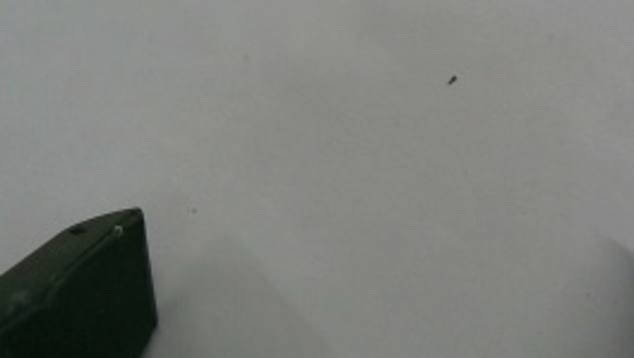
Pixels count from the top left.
**Find the distance between the point at (x=409, y=246) and the camera. (Unit: mm) Tell me briefly.**
It's roughly 101 millimeters from the lens.

**Which is farther away in this picture, the point at (x=111, y=219) or the point at (x=553, y=193)? Tell me briefly.**
It's the point at (x=553, y=193).

**Estimate the camera's range to the point at (x=195, y=318). (Unit: mm) Tell me briefly.**
I'd say 98 millimeters.

**The point at (x=536, y=32) — depth, in mm? Tell me briefly.**
123 millimeters, roughly.

**What distance is the point at (x=217, y=351) from the camera at, in mm? Tell me briefly.**
Approximately 94 millimeters.

**Please tell me the depth of the point at (x=378, y=140) as seen from the camera. (Unit: mm) Tell me briefly.**
Roughly 112 millimeters.

**So how far is the point at (x=409, y=246) from the point at (x=536, y=32), in mm? Tell me briefly.**
Somewhere around 64 millimeters.

**What's the straight distance from the point at (x=378, y=140) over to the point at (x=553, y=193), in mm? Tell me briefly.**
Somewhere around 38 millimeters.

